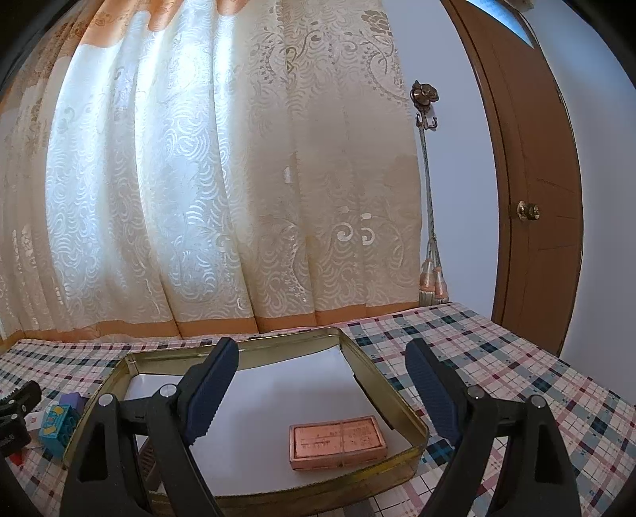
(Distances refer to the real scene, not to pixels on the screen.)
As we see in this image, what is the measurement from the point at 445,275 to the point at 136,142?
675 millimetres

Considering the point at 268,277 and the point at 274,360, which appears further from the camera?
the point at 268,277

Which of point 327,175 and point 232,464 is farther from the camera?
point 327,175

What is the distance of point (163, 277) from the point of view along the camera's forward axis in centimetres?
35.0

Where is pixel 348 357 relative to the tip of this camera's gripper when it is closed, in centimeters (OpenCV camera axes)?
(3.2, 6.3, 15.2)

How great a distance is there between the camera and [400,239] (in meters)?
0.403

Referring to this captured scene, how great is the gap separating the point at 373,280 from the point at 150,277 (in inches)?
15.09

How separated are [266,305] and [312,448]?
0.272 metres

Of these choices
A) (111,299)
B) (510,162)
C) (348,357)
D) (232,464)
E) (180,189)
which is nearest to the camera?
(232,464)

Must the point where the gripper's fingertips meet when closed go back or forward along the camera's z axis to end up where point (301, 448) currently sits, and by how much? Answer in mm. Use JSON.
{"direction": "forward", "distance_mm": 25}

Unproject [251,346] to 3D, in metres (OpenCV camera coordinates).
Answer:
(-0.085, 0.088, 0.283)

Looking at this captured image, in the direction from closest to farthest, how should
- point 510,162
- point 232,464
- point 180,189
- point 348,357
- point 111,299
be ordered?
1. point 232,464
2. point 348,357
3. point 180,189
4. point 111,299
5. point 510,162

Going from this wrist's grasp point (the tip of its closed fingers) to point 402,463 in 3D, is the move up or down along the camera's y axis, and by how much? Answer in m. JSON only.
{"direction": "down", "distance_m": 0.086}

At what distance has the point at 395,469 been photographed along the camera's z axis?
11.5cm

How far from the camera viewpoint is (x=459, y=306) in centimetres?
43.7

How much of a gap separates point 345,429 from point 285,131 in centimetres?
38.0

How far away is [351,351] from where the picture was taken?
0.266m

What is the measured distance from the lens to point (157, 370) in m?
0.245

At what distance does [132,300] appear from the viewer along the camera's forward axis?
1.113 ft

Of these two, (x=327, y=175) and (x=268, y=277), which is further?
(x=268, y=277)

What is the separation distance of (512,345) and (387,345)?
7.95 inches

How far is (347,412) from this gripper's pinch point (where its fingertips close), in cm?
13.2

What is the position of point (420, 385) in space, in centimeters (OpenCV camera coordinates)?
(4.0, 4.5, 8.6)

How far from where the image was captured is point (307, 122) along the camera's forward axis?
318 mm

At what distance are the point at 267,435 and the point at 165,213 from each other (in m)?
0.339

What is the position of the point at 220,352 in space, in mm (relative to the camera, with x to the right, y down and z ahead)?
(-43, 33, 94)

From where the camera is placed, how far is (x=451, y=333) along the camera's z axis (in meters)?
0.343
